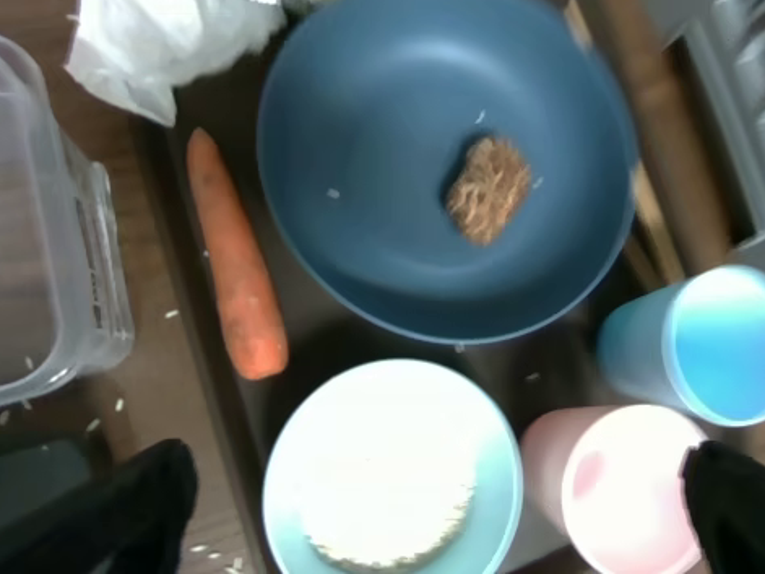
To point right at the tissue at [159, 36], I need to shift 14.7 cm left and 6.7 cm up.
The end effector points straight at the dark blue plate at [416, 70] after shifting 1.7 cm left and 4.7 cm up.
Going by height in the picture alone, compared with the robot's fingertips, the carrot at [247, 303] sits higher.
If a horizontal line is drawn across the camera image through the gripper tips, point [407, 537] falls below it.
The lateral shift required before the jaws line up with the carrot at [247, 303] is 9.6 cm left.
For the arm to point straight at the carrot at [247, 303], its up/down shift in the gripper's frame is 5.0 cm down.
